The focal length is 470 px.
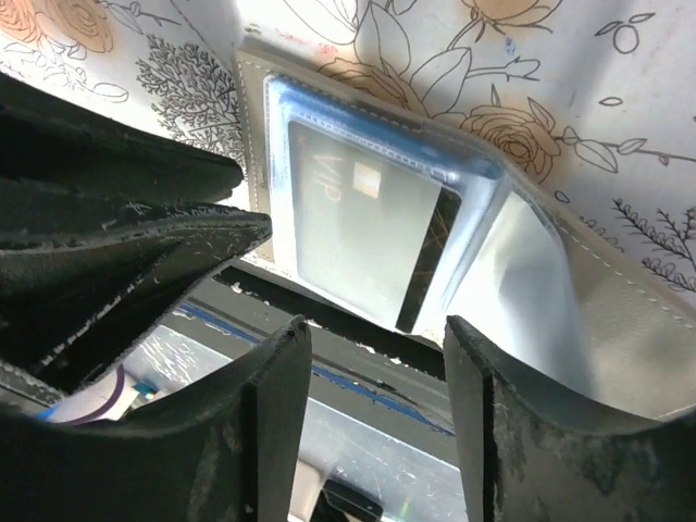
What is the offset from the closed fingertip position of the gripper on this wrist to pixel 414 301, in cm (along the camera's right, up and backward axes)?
(1.5, 0.5, -2.1)

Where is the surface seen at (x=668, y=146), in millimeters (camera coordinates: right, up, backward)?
(71, 25, -99)

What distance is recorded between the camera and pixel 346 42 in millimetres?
120

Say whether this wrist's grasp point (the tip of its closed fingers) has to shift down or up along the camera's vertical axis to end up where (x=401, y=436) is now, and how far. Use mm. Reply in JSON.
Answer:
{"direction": "down", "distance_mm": 103}

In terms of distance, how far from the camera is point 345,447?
0.440 metres

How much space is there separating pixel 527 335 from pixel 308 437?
390 millimetres

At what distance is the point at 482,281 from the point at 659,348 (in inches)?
2.05

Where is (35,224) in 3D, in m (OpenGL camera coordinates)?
(-0.063, 0.007, -0.098)

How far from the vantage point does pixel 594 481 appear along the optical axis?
0.048 metres

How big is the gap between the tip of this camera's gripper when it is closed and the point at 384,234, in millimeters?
29

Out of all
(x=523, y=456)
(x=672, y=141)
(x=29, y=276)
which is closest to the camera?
(x=523, y=456)

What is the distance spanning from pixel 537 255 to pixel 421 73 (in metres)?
0.055

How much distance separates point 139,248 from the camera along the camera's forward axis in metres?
0.132

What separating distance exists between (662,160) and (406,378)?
0.182 meters

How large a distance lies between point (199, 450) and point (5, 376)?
82mm

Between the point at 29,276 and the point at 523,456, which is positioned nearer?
the point at 523,456

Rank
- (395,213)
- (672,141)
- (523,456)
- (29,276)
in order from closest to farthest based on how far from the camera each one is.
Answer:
(523,456), (672,141), (29,276), (395,213)

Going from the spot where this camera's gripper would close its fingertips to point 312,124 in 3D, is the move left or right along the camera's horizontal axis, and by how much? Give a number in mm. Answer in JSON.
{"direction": "left", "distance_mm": 19}

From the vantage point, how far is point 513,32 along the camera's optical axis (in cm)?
9.8

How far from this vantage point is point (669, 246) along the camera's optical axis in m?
0.117

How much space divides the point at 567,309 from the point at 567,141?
0.042m

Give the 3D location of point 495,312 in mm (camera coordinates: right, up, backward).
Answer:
(48, -17, -149)

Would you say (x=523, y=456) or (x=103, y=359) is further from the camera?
(x=103, y=359)

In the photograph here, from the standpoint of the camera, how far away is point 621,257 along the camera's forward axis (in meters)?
0.111

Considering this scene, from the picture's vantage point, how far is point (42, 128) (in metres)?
0.122

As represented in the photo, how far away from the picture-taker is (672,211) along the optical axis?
4.32 inches

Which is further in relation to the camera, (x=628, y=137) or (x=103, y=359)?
(x=103, y=359)
